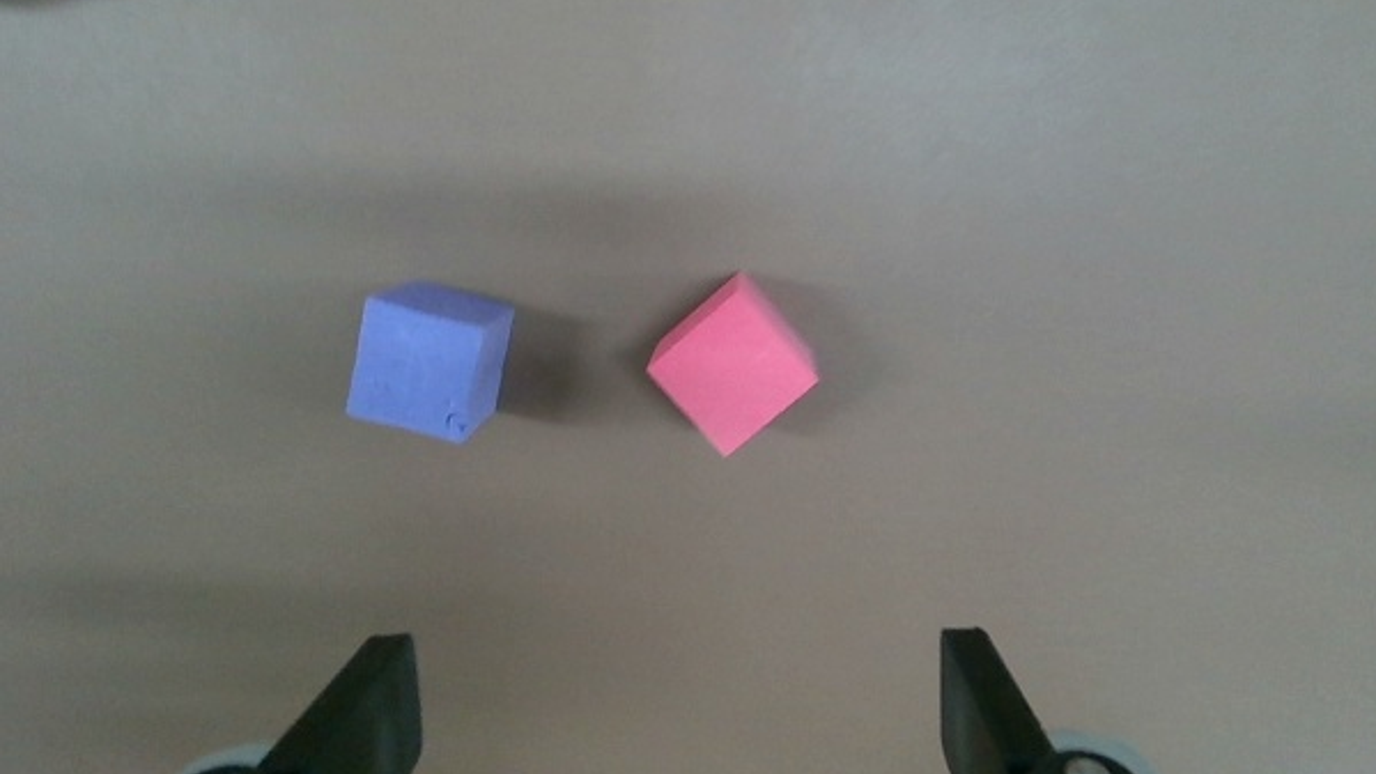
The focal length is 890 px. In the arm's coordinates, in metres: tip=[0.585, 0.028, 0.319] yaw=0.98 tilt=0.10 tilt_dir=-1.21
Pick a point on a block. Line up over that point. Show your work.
Block: at (731, 366)
Spot straight below the gripper: (743, 335)
Offset right in the picture ≈ -0.007 m
Offset up in the picture ≈ -0.015 m
Picture right, in the arm's axes = (cos(yaw), sin(yaw)) = (cos(0.98), sin(0.98)) = (0.557, 0.830)
Picture up, in the arm's axes = (-sin(yaw), cos(yaw)) = (-0.830, 0.557)
Move = offset right · picture right + offset up · picture up = -0.007 · (0.557, 0.830) + (-0.015) · (-0.830, 0.557) = (0.009, -0.014) m
Goal = tip + move = (0.585, 0.028) + (0.009, -0.014) = (0.594, 0.014) m
Length of the move = √(0.009² + (-0.014)²) = 0.017 m
Lined up before the move (within 0.02 m)? 0.017 < 0.02, so yes
